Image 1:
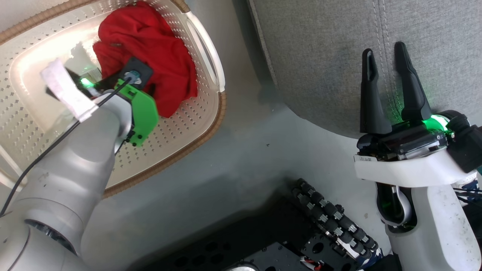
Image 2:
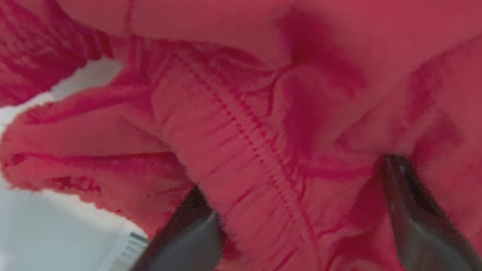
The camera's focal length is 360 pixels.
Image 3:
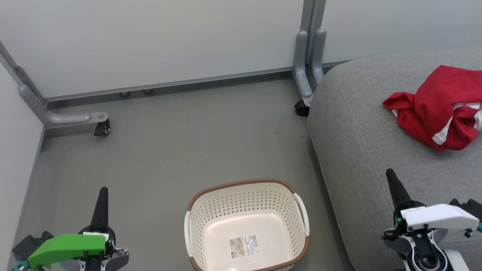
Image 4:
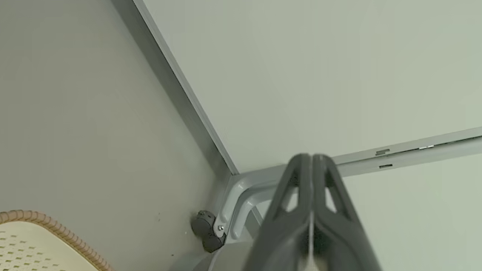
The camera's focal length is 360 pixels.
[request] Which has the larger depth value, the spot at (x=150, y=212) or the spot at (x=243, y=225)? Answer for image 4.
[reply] It's the spot at (x=243, y=225).
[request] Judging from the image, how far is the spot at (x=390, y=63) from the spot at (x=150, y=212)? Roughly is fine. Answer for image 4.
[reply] About 0.61 m apart.
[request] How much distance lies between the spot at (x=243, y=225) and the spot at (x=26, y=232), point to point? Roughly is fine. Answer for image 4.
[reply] ~0.67 m
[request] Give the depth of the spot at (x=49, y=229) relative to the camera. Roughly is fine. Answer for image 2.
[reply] Maybe 0.14 m.
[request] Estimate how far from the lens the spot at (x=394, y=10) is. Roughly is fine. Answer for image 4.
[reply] Looks like 0.69 m.
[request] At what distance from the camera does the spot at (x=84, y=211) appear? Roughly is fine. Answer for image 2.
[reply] 0.14 m or so.
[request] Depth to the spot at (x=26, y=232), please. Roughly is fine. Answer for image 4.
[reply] Roughly 0.43 m.
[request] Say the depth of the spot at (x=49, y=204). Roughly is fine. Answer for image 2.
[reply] It's about 0.14 m away.
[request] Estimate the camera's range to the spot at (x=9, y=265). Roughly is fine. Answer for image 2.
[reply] I'd say 0.14 m.
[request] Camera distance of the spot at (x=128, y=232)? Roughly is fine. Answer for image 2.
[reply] Its depth is about 0.14 m.
